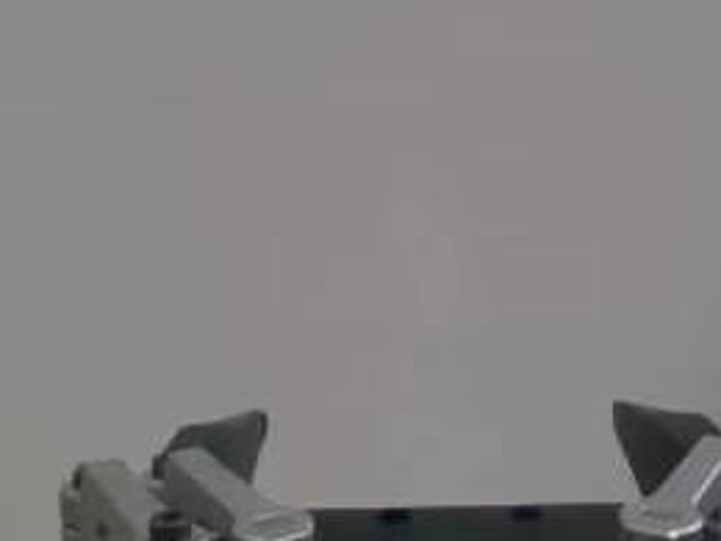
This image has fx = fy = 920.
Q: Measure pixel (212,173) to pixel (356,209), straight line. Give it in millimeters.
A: 106
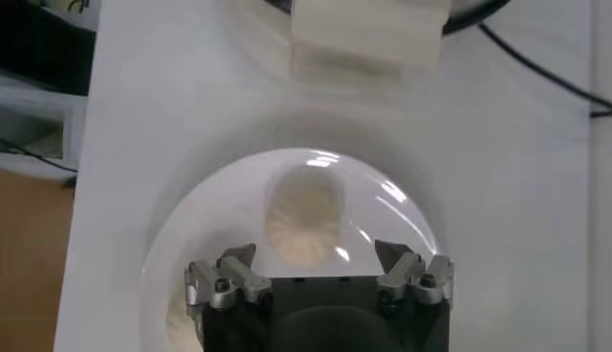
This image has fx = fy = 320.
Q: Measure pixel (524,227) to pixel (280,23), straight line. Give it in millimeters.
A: 379
